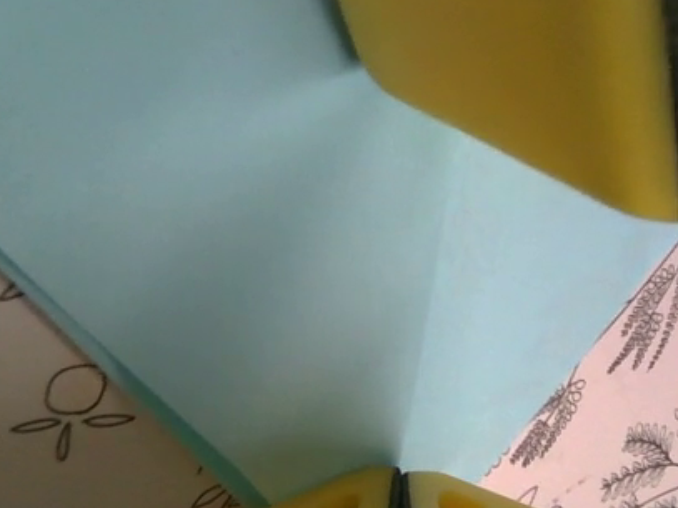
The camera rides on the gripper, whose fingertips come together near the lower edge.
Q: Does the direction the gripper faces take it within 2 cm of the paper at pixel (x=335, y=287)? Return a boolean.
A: false
